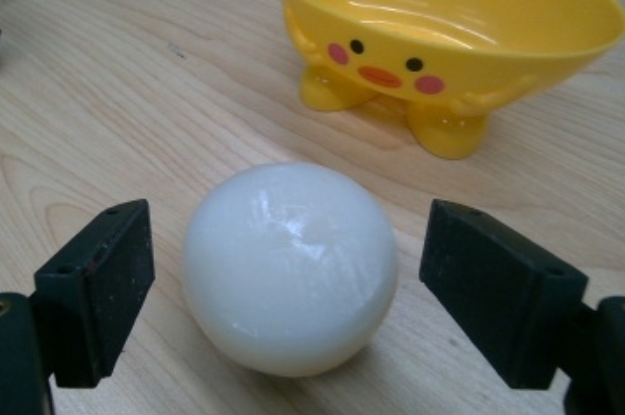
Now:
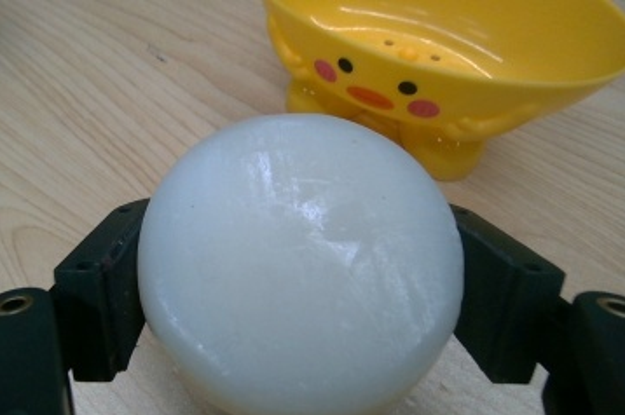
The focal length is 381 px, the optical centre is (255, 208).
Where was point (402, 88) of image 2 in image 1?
[409, 64]
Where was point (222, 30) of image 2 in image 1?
[238, 29]
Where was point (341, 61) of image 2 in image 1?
[353, 43]
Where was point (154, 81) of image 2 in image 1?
[175, 74]
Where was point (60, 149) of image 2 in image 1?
[88, 135]
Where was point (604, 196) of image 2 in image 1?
[603, 171]
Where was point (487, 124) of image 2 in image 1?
[489, 97]
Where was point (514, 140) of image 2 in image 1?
[515, 122]
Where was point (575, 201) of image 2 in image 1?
[575, 175]
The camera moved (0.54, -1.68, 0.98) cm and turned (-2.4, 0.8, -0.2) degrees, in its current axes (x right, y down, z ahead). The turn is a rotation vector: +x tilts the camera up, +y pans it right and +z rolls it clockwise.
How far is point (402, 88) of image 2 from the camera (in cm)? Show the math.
In image 1: (409, 64)
Lens distortion: small
Without the rotation = (409, 64) rotated by (2.4, -0.8, 0.2) degrees = (406, 47)
Parallax in y = 47 - 88 = -41 px
Pixels from centre = 47 - 208 = -161 px
Depth = (focal length * move down - pixels from centre * move ahead) / parallax = (381 * (-1.68) - (-161) * 0.98) / (-41) = (-640.08 - (-157.78)) / (-41) = -482.3 / (-41) = 11.8 cm
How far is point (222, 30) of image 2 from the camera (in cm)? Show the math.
In image 1: (238, 29)
Lens distortion: small
Without the rotation = (238, 29) rotated by (2.4, -0.8, 0.2) degrees = (233, 9)
Parallax in y = 9 - 30 = -21 px
Pixels from centre = 9 - 208 = -199 px
Depth = (focal length * move down - pixels from centre * move ahead) / parallax = (381 * (-1.68) - (-199) * 0.98) / (-21) = (-640.08 - (-195.02)) / (-21) = -445.06 / (-21) = 21.2 cm
